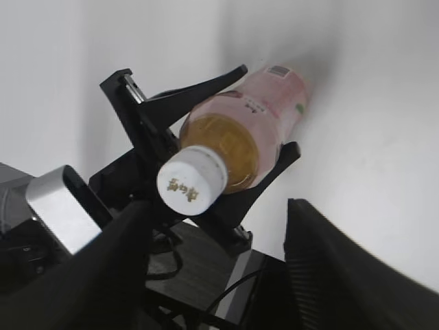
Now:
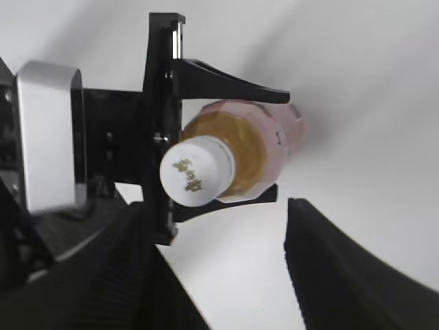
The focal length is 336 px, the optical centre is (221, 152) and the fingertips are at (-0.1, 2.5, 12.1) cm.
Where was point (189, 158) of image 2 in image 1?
[173, 177]
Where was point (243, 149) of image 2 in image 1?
[221, 139]
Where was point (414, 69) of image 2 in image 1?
out of view
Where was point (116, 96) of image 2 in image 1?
[119, 163]
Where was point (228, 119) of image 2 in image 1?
[197, 123]
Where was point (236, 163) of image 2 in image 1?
[220, 154]
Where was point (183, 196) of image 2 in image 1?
[190, 207]
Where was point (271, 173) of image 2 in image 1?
[264, 141]
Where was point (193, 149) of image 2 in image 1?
[170, 167]
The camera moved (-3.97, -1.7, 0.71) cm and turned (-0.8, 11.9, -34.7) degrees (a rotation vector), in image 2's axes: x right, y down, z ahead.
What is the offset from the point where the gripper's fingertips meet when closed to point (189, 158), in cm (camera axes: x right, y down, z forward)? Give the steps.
Match in image 1: (173, 177)
Lens distortion: small
Without the rotation = (173, 177) rotated by (0.8, -11.9, 34.7) degrees = (98, 119)
Parallax in x = 98 − 189 = -91 px
Pixels from centre = 98 − 221 = -123 px
Depth = (focal length × move right − pixels from centre × move ahead) / parallax = (336 × (-3.97) − (-123) × 0.71) / (-91) = (-1333.92 − (-87.33)) / (-91) = -1246.59 / (-91) = 13.7 cm
Right of the camera = (x − centre x) × depth / focal length = (189 − 221) × 13.7 / 336 = -1.3 cm
Down from the camera = (y − centre y) × depth / focal length = (158 − 152) × 13.7 / 336 = 0.2 cm
Offset = (right, down, depth) − fingertips = (-1.3, 0.2, 13.7) − (-0.1, 2.5, 12.1) = (-1.2, -2.3, 1.6) cm
Between the fingers? no
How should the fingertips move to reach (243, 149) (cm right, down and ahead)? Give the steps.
Match in image 1: (221, 139)
Lens distortion: small
Without the rotation = (221, 139) rotated by (0.8, -11.9, 34.7) degrees = (164, 116)
Parallax in x = 164 − 243 = -79 px
Pixels from centre = 164 − 221 = -57 px
Depth = (focal length × move right − pixels from centre × move ahead) / parallax = (336 × (-3.97) − (-57) × 0.71) / (-79) = (-1333.92 − (-40.47)) / (-79) = -1293.45 / (-79) = 16.4 cm
Right of the camera = (x − centre x) × depth / focal length = (243 − 221) × 16.4 / 336 = 1.1 cm
Down from the camera = (y − centre y) × depth / focal length = (149 − 152) × 16.4 / 336 = -0.1 cm
Offset = (right, down, depth) − fingertips = (1.1, -0.1, 16.4) − (-0.1, 2.5, 12.1) = (1.2, -2.6, 4.3) cm
Between the fingers? no
